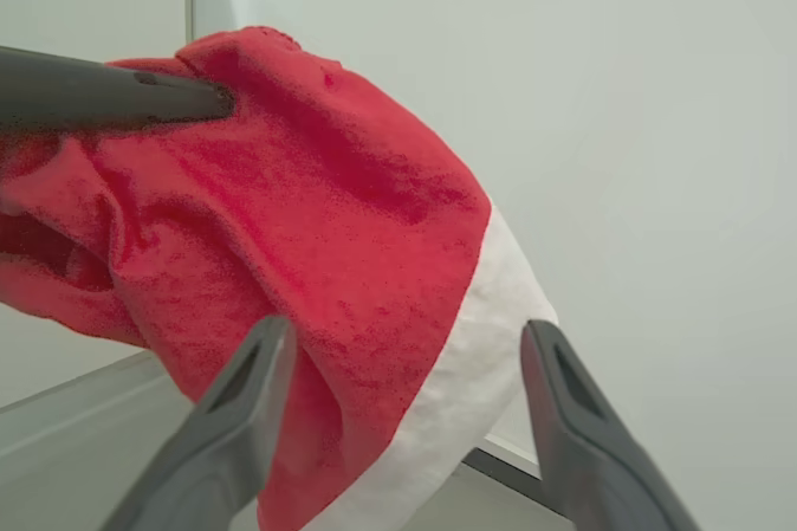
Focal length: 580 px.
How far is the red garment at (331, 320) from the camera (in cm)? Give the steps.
Real size ≈ 13.5 cm
Endpoints: (114, 134), (473, 442)
Apparent size = √((473 − 114)² + (442 − 134)²) = 473 px
Depth = focal length × real size ÷ apparent size = 580 × 13.5 ÷ 473 = 16.6 cm
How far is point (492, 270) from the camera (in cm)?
16.2
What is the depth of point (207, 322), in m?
0.161
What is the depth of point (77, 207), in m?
0.154
